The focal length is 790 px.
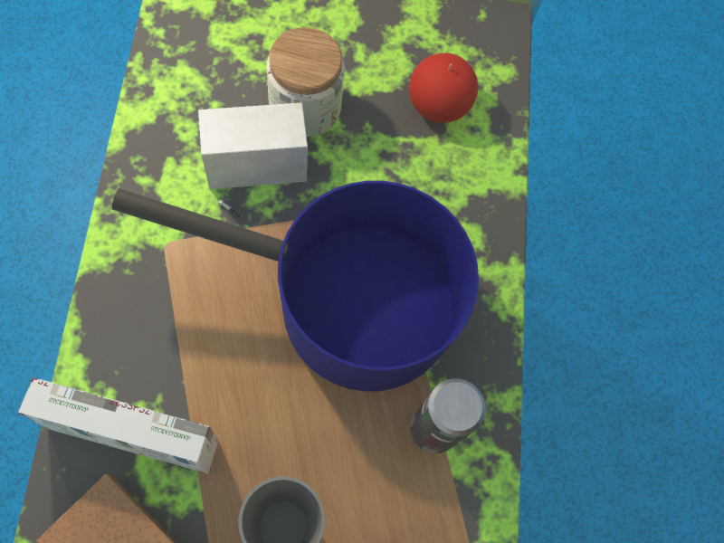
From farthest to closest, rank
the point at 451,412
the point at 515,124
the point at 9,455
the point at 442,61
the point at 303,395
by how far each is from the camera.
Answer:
1. the point at 9,455
2. the point at 515,124
3. the point at 442,61
4. the point at 303,395
5. the point at 451,412

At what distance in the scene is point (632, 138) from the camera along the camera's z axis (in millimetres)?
2032

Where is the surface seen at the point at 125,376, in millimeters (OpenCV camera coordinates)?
(-252, 111, 846)

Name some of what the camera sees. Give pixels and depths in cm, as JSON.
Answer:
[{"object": "can", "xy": [447, 415], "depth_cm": 72.2}, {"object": "jar", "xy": [308, 76], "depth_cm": 86.9}, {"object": "box", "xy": [253, 145], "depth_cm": 85.7}]

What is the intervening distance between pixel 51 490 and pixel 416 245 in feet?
1.536

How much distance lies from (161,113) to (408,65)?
0.313 m

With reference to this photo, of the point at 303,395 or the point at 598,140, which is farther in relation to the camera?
the point at 598,140

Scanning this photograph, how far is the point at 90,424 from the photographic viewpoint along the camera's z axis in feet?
2.409

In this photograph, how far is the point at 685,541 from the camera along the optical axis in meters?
1.696

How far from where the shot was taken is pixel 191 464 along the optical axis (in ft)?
2.512

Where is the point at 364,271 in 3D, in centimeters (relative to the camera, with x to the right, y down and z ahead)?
(0.3, -0.1, 90.3)

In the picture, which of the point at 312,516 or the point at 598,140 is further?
the point at 598,140

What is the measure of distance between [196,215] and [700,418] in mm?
1429

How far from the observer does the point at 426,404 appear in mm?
741

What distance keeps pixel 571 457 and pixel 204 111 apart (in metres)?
1.224

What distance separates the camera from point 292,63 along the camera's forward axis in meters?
0.873

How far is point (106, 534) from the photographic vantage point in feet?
2.491

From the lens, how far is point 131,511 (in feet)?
2.520
